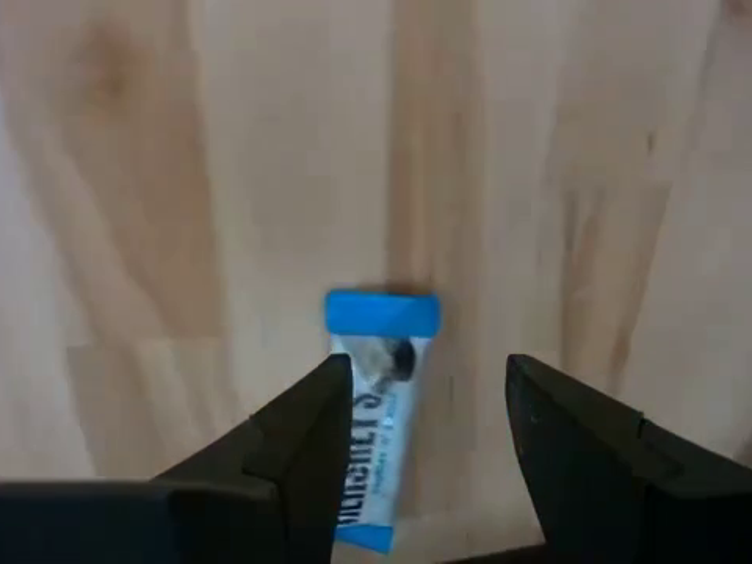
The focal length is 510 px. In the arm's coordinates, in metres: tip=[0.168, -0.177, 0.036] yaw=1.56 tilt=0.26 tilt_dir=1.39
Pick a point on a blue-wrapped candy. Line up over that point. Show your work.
Blue-wrapped candy: at (373, 423)
Going straight down, the gripper lands at: (386, 303)
Error right in the picture ≈ -0.005 m
Error up in the picture ≈ -0.038 m
Picture right, in the arm's axes = (cos(yaw), sin(yaw)) = (cos(1.56), sin(1.56)) = (0.011, 1.000)
Picture up, in the arm's axes = (-sin(yaw), cos(yaw)) = (-1.000, 0.011)
Move = error right × picture right + error up × picture up = -0.005 × (0.011, 1.000) + (-0.038) × (-1.000, 0.011) = (0.038, -0.005) m
Target = tip + move = (0.168, -0.177) + (0.038, -0.005) = (0.206, -0.182) m
Length of the move = √(0.038² + (-0.005)²) = 0.038 m
Already lined up (within 0.02 m)? 0.038 ≥ 0.02, so no
